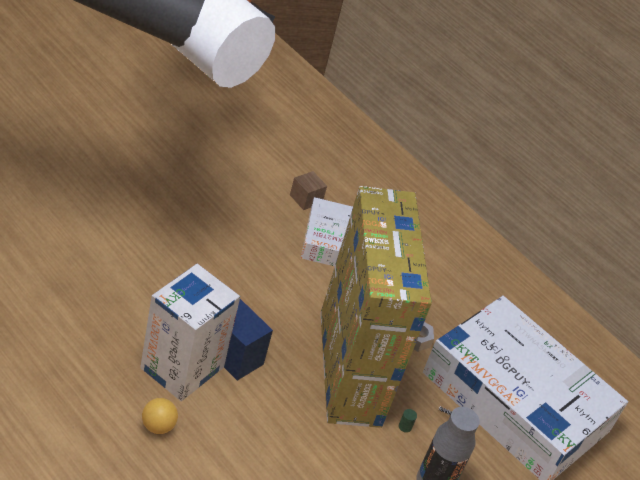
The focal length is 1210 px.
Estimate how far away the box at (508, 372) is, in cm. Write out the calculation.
True span ≈ 20.0 cm
Edge pixels: (458, 325), (590, 447)
Span in the image = √((590 − 458)² + (447 − 325)²) = 180 px
Distance from the camera = focal length × true span ÷ span in the image = 1210 × 20.0 ÷ 180 = 134.4 cm
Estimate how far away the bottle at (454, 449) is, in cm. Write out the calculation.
True span ≈ 4.1 cm
Edge pixels: (433, 439), (469, 457)
Span in the image = √((469 − 433)² + (457 − 439)²) = 40 px
Distance from the camera = focal length × true span ÷ span in the image = 1210 × 4.1 ÷ 40 = 124.0 cm
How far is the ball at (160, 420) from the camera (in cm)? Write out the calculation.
True span ≈ 3.6 cm
Edge pixels: (160, 398), (160, 433)
Span in the image = 433 − 398 = 35 px
Distance from the camera = focal length × true span ÷ span in the image = 1210 × 3.6 ÷ 35 = 124.5 cm
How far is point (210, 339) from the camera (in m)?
1.280
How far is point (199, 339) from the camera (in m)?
1.255
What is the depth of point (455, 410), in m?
1.237
